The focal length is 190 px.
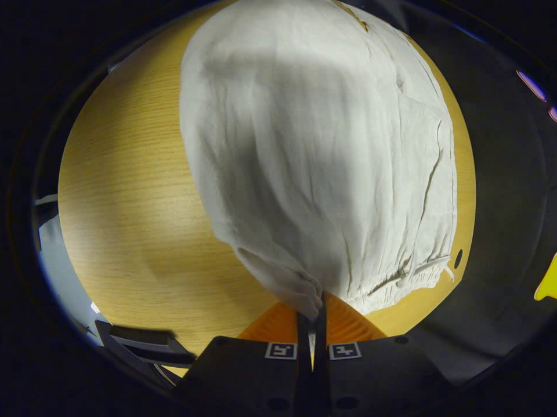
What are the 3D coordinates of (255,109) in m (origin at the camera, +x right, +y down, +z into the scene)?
(-0.018, -0.074, 0.108)

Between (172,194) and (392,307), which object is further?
(392,307)

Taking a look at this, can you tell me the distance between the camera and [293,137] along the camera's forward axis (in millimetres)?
118

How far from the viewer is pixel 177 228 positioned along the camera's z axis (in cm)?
10.8

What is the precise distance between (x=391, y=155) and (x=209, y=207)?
160mm

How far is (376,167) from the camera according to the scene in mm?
140

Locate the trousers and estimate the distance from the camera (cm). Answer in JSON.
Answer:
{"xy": [314, 150], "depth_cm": 12.5}

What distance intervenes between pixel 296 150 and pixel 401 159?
0.113m

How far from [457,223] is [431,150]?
0.651 feet

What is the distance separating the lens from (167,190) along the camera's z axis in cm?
10.3

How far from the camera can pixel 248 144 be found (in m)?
0.111

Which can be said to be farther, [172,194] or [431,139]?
[431,139]

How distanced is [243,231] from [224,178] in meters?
0.038

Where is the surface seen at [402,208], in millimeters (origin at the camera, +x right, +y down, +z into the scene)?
(123, 0, 157)

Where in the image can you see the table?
(129, 202)

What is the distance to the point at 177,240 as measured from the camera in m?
0.109

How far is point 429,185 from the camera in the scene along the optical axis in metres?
0.172

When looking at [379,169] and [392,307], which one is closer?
[379,169]

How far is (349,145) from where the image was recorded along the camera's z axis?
0.429 ft
